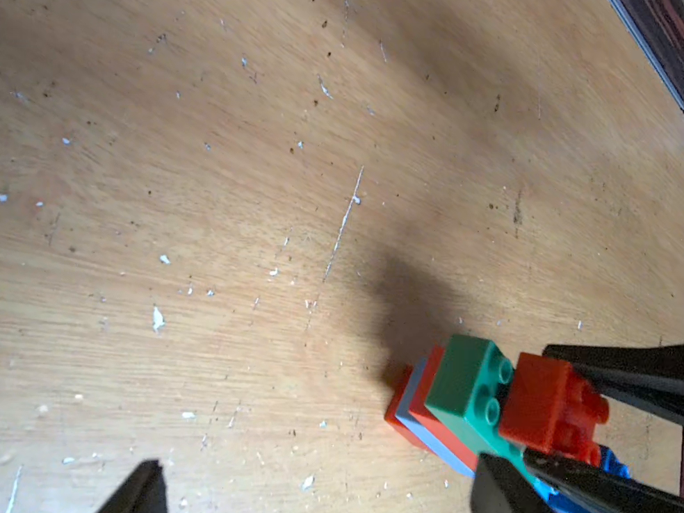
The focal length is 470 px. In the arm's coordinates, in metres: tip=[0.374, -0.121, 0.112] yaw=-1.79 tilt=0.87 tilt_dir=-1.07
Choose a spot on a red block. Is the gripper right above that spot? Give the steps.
Red block: pixel (555, 409)
Going straight down, the gripper lands at: (126, 377)
Gap right in the image ~ 0.125 m
Gap up in the image ~ -0.013 m
Image right, in the arm's axes = (cos(yaw), sin(yaw)) = (cos(-1.79), sin(-1.79)) = (-0.217, -0.976)
Image up, in the arm's axes = (-sin(yaw), cos(yaw)) = (0.976, -0.217)
Move = gap right * image right + gap up * image up = 0.125 * (-0.217, -0.976) + (-0.013) * (0.976, -0.217) = (-0.040, -0.119) m
Target = tip + move = (0.374, -0.121) + (-0.040, -0.119) = (0.334, -0.240) m
Length of the move = sqrt((-0.040)**2 + (-0.119)**2) = 0.126 m
Lined up (within 0.02 m)? 0.126 >= 0.02, so no
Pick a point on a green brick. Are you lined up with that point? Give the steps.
Green brick: pixel (475, 371)
Going straight down, the gripper lands at: (126, 377)
Gap right in the image ~ 0.117 m
Gap up in the image ~ -0.004 m
Image right, in the arm's axes = (cos(yaw), sin(yaw)) = (cos(-1.79), sin(-1.79)) = (-0.217, -0.976)
Image up, in the arm's axes = (-sin(yaw), cos(yaw)) = (0.976, -0.217)
Move = gap right * image right + gap up * image up = 0.117 * (-0.217, -0.976) + (-0.004) * (0.976, -0.217) = (-0.029, -0.113) m
Target = tip + move = (0.374, -0.121) + (-0.029, -0.113) = (0.345, -0.234) m
Length of the move = sqrt((-0.029)**2 + (-0.113)**2) = 0.117 m
Lined up (within 0.02 m)? 0.117 >= 0.02, so no
